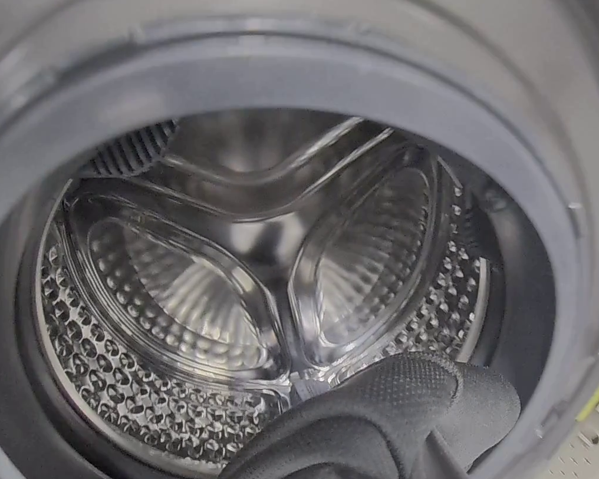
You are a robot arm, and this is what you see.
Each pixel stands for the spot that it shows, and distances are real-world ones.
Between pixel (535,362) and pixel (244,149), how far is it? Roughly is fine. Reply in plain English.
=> Pixel (244,149) and pixel (535,362) sit about 34 cm from each other.
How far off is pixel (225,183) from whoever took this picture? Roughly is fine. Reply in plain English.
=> The range from the camera to pixel (225,183) is 36 cm.
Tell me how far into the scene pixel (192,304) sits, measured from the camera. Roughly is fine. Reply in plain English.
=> Measured from the camera, pixel (192,304) is 42 cm away.
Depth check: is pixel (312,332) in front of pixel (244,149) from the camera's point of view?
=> nope
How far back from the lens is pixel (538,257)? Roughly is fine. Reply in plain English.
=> The depth at pixel (538,257) is 11 cm.
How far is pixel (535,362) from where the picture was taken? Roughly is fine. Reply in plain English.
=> Pixel (535,362) sits 14 cm from the camera.
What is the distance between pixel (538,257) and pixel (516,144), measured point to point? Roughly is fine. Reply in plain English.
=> A string stretched from pixel (538,257) to pixel (516,144) would measure 6 cm.
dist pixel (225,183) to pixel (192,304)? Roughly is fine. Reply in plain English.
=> The Euclidean distance from pixel (225,183) to pixel (192,304) measures 17 cm.
